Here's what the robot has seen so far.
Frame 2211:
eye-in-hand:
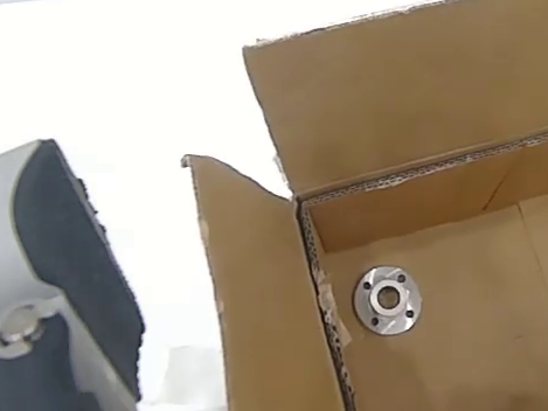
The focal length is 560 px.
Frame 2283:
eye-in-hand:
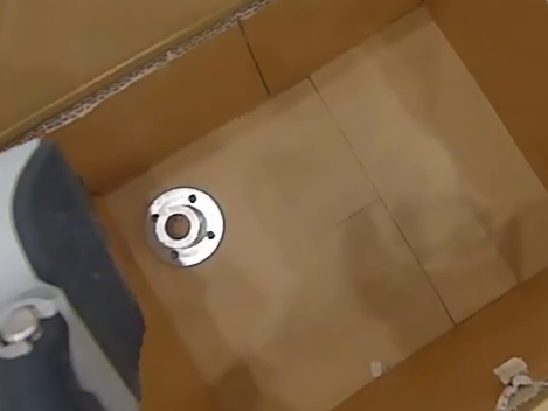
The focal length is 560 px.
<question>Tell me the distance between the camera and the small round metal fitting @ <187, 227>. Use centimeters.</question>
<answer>about 41.3 centimetres</answer>
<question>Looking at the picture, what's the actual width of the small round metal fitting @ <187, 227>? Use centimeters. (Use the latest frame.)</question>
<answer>about 5.1 centimetres</answer>
